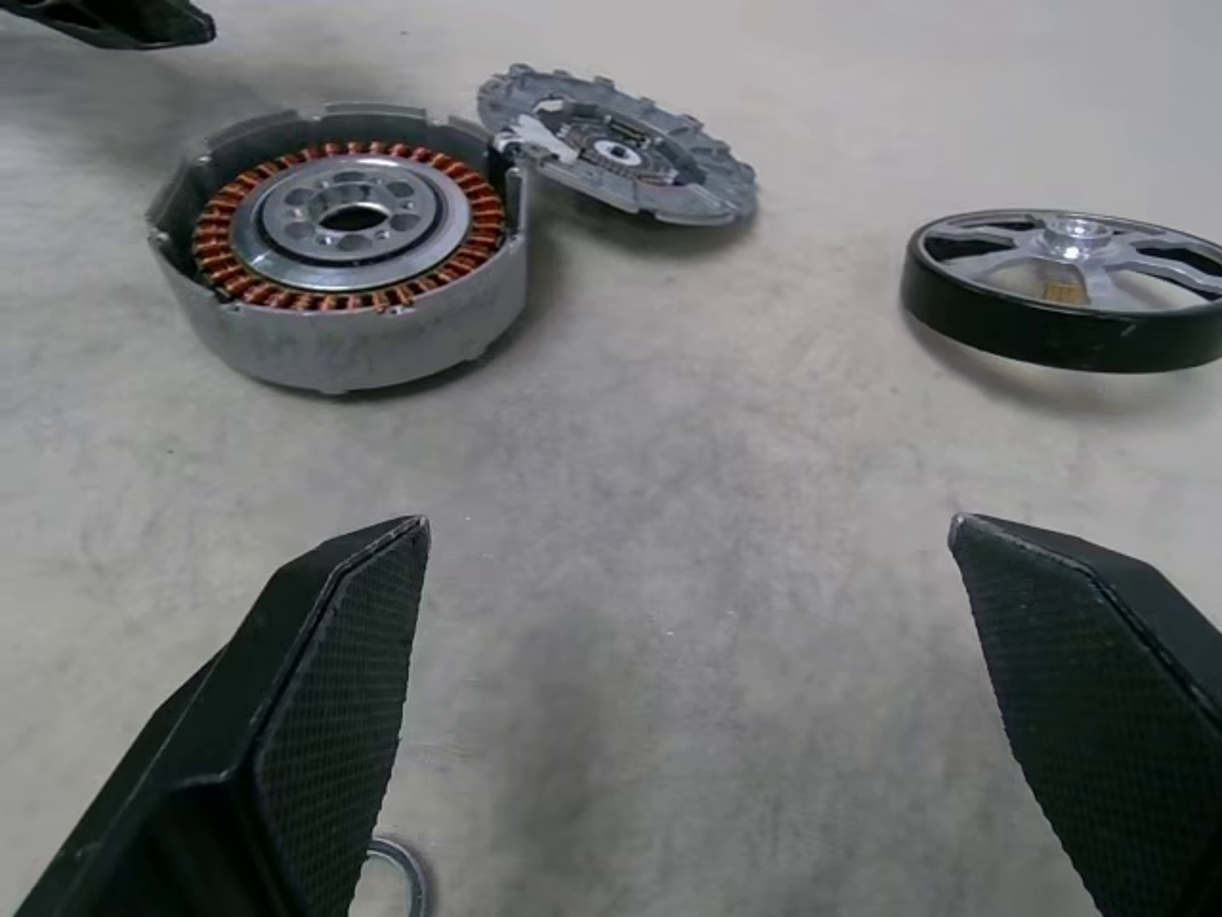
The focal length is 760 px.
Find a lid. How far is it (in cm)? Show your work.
Location: (604, 142)
Opposite edges: (481, 86), (754, 205)
Apparent size = sqrt((754 - 481)^2 + (205 - 86)^2) = 298 px
Physical size: about 8.3 cm
Distance from the camera = focal length * physical size / apparent size = 760 * 8.3 / 298 = 21.2 cm
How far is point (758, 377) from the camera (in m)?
0.17
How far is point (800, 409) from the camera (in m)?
0.17
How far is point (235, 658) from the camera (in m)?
0.07
